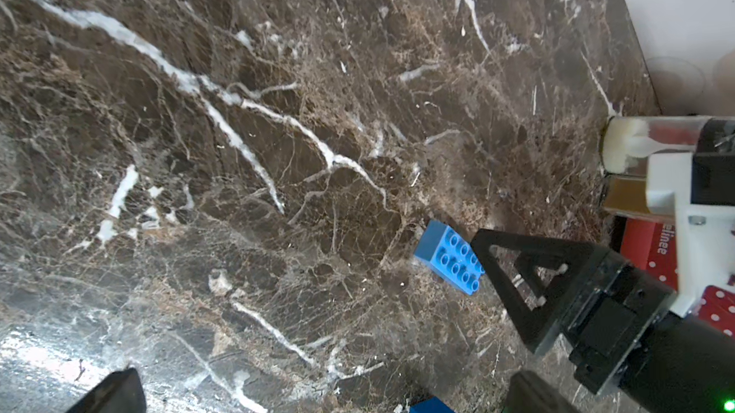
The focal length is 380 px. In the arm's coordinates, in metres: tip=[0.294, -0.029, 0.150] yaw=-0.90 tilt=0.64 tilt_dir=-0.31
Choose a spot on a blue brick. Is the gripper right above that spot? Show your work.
Blue brick: pixel (443, 251)
Where the gripper would land: (191, 245)
Gap right in the picture ≈ 0.189 m
Gap up in the picture ≈ -0.032 m
Picture right, in the arm's axes = (cos(yaw), sin(yaw)) = (cos(-0.90), sin(-0.90)) = (0.622, -0.783)
Picture up, in the arm's axes = (-sin(yaw), cos(yaw)) = (0.783, 0.622)
Move = gap right × picture right + gap up × picture up = 0.189 × (0.622, -0.783) + (-0.032) × (0.783, 0.622) = (0.093, -0.168) m
Goal = tip + move = (0.294, -0.029) + (0.093, -0.168) = (0.387, -0.197) m
Length of the move = √(0.093² + (-0.168)²) = 0.192 m
Lined up (within 0.02 m)? 0.192 ≥ 0.02, so no
